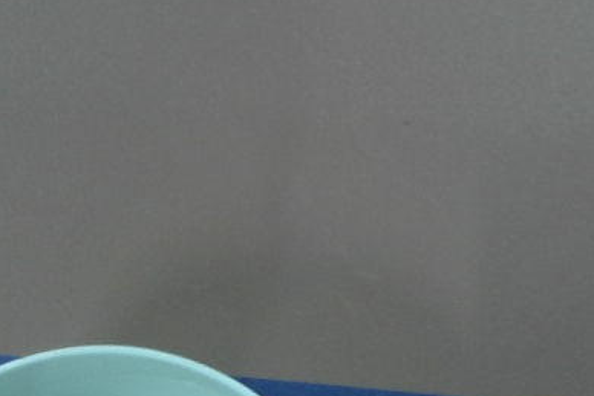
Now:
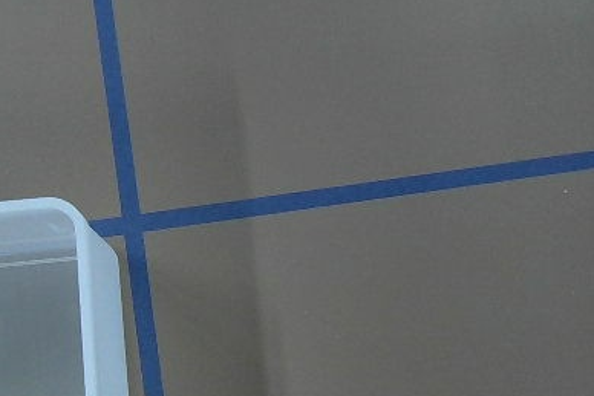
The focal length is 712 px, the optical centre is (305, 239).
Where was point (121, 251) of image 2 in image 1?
out of view
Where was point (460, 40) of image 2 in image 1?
[280, 122]
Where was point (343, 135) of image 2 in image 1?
[3, 252]
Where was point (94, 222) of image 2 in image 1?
out of view
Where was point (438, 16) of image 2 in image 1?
[251, 67]
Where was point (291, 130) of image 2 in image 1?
out of view
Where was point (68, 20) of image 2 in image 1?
out of view
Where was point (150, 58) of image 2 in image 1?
out of view
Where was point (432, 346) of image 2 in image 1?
out of view
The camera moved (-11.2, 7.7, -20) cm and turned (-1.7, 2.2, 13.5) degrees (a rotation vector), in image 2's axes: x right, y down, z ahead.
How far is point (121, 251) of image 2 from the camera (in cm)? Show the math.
In image 1: out of view, so can't triangulate
Depth ≈ 38.8 cm
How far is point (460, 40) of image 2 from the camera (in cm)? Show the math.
In image 1: (280, 122)
Lens distortion: small
Without the rotation = (280, 122) rotated by (1.7, -2.2, -13.5) degrees = (223, 112)
Disparity in x = 223 - 460 = -237 px
Pixels from centre = 223 - 305 = -82 px
Depth = (focal length · move right - pixels from centre · move ahead) / disparity = (712 · (-11.2) - (-82) · (-20)) / (-237) = (-7974.4 - 1640) / (-237) = -9614.4 / (-237) = 40.6 cm
